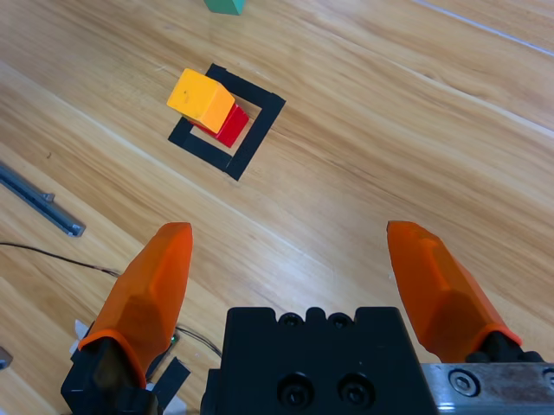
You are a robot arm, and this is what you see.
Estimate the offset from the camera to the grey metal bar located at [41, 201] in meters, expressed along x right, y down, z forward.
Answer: (-0.288, -0.017, 0.410)
